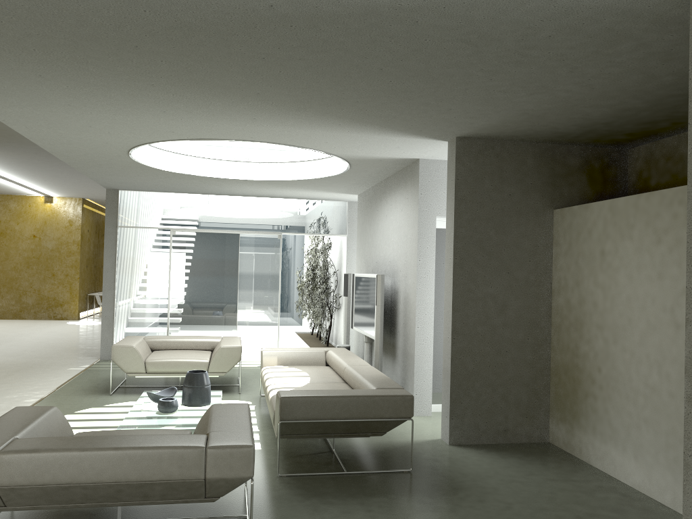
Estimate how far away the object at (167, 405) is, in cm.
531.7
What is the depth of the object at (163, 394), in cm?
567.7
